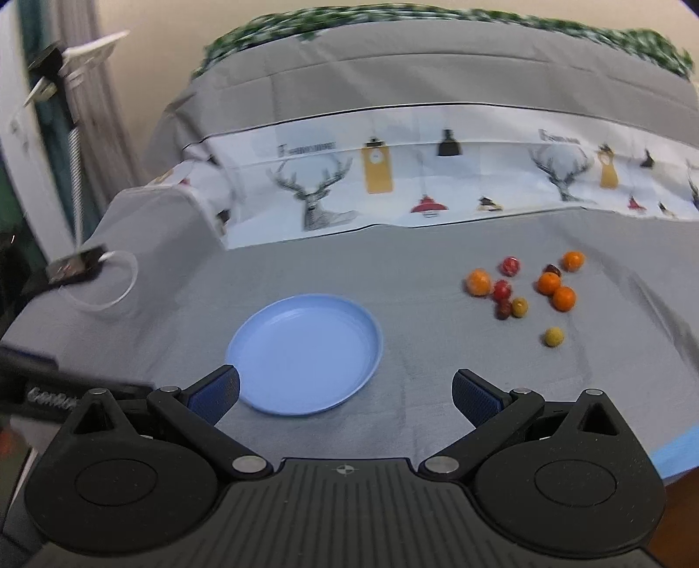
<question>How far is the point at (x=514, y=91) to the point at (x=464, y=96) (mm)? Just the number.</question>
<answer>130</answer>
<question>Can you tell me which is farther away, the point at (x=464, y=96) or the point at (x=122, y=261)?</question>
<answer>point at (x=464, y=96)</answer>
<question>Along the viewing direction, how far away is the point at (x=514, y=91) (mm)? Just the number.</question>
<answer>571</answer>
